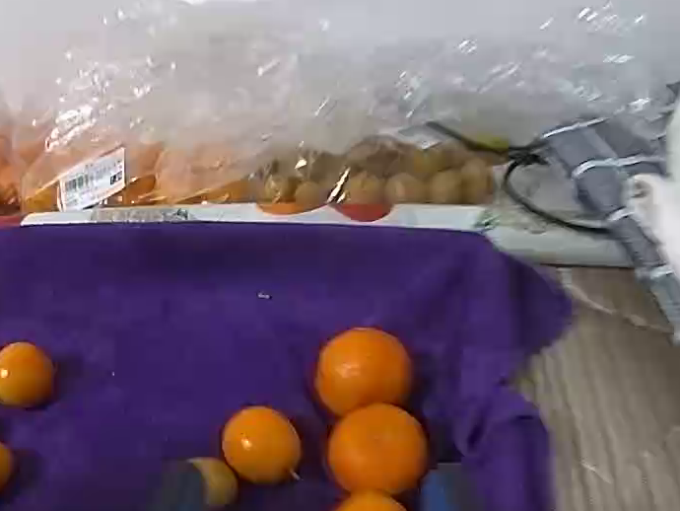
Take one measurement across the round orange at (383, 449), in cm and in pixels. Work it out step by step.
Physical span ≈ 3.9 cm
Edges: (327, 449), (427, 449)
Apparent span = 427 - 327 = 100 px
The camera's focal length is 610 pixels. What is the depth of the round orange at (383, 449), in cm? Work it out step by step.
Depth = focal length × physical span / apparent span = 610 × 3.9 / 100 = 23.8 cm
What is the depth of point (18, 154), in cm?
41.7
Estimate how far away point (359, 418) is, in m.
0.24
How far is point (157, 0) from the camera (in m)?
0.38
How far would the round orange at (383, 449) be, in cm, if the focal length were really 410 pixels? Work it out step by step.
Depth = focal length × physical span / apparent span = 410 × 3.9 / 100 = 16.0 cm
